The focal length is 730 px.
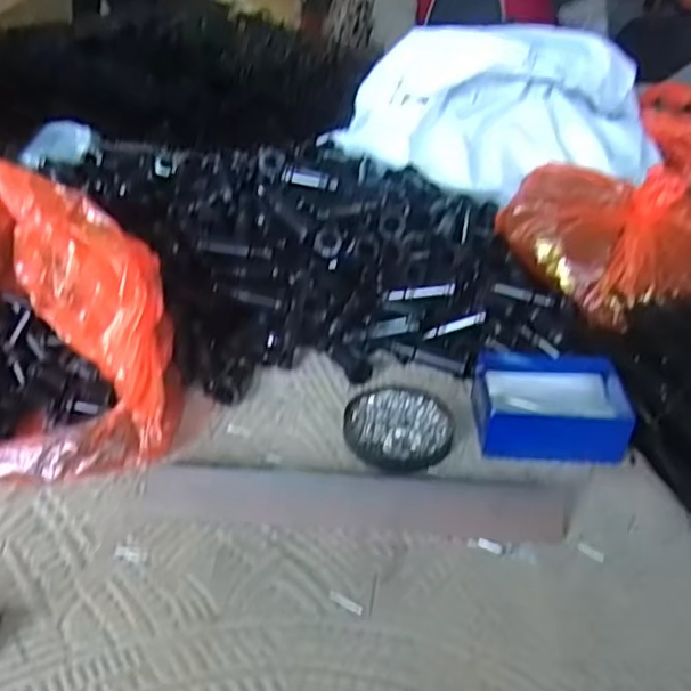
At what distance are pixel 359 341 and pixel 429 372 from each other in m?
0.069

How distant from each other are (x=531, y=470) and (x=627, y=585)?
10.8 centimetres

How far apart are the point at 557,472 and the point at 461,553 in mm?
113

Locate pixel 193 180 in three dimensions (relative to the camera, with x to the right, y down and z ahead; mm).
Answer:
(-155, -168, 747)

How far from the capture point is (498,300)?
0.688 meters

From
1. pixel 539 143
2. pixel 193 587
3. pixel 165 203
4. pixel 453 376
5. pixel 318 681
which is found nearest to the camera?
pixel 318 681

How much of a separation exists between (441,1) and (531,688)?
60.80 inches

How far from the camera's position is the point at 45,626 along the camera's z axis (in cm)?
42.6

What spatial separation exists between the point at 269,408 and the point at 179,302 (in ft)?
0.400

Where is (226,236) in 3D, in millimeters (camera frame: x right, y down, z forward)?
(-110, -100, 676)

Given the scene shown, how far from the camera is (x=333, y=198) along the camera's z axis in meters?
0.715

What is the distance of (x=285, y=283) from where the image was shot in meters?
0.661

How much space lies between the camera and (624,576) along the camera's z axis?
481mm

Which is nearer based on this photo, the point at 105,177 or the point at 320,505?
the point at 320,505

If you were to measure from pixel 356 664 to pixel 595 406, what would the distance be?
0.292 metres

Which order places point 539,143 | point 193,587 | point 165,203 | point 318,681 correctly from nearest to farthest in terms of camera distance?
point 318,681 → point 193,587 → point 165,203 → point 539,143

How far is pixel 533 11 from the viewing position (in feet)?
5.048

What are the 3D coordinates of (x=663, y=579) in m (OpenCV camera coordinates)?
(0.208, 0.154, 0.482)

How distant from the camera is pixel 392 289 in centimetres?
66.8

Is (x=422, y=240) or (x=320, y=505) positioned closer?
(x=320, y=505)

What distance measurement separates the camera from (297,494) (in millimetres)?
517

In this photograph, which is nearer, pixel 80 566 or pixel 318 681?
pixel 318 681

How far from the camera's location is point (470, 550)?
0.491 meters
